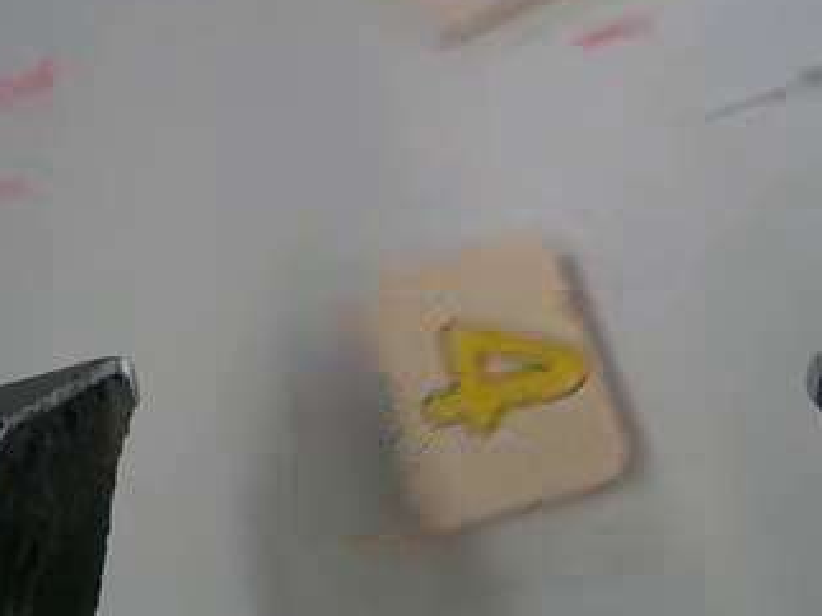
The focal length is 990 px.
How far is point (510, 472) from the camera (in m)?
0.12
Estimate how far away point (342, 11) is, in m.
0.16
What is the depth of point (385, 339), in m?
0.13
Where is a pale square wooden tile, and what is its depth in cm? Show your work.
Pixel: (489, 362)
Edges: (393, 414), (597, 348)
Size in the image = sqrt((597 - 393)^2 + (414 - 348)^2) = 214 px
Real size: about 2.8 cm
Distance = focal length * real size / size in the image = 990 * 2.8 / 214 = 13.0 cm
